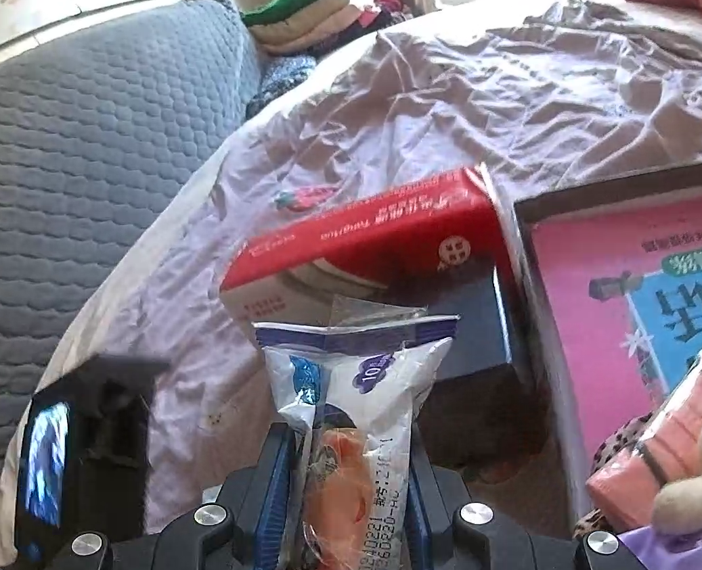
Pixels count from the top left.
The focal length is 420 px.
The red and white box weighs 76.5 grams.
Query: Range to point (x=242, y=496) in centimetres? Leave out the unit.
Result: 8.1
Query: Which is nearest the camera out of point (x=104, y=382) and point (x=264, y=470)?
Result: point (x=264, y=470)
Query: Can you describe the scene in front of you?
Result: A wrinkled, pale purple sheet is spread out with several boxes and other items lying on it. A grey-blue quilted surface is on the left, and some folded fabrics are piled at the top. My gripper is in the foreground.
Query: what is distance of the shallow pink-lined box at (x=654, y=189) to the camera
I need it in centimetres. Leave out the unit.
Result: 23.3
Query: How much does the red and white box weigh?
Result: 76.5 grams.
Query: I need the actual distance from the shallow pink-lined box at (x=654, y=189) to the salmon-pink pack at (x=667, y=446), not the on-screen one. I need it in centimetres. Leave out the unit.
Result: 20.7
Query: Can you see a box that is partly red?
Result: Yes, there is one.
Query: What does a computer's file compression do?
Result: It encodes data so that a file takes up less storage space.
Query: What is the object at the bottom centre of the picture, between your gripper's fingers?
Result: It is a small, mostly white plastic packet with printing on it.
